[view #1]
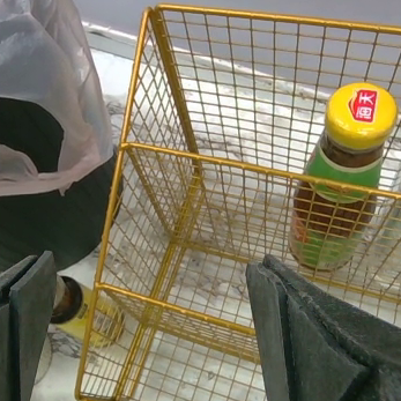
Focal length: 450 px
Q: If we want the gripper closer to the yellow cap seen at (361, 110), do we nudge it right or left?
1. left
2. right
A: 2. right
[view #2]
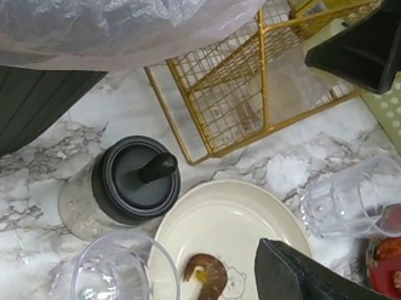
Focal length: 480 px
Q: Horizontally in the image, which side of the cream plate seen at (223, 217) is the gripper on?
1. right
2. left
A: 2. left
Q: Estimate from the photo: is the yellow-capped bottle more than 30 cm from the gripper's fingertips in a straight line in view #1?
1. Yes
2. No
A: 2. No
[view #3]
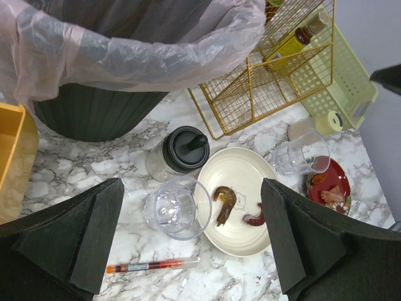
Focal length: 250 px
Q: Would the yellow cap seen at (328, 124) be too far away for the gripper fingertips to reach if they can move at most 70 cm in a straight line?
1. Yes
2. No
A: 2. No
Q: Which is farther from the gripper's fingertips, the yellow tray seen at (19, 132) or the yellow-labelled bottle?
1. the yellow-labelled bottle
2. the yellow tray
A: 1. the yellow-labelled bottle
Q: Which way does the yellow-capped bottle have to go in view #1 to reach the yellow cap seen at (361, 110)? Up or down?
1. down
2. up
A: 2. up
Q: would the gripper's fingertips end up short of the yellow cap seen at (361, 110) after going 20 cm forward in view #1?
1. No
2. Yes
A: 1. No
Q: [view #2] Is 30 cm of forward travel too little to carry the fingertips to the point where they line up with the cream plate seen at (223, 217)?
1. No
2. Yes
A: 1. No
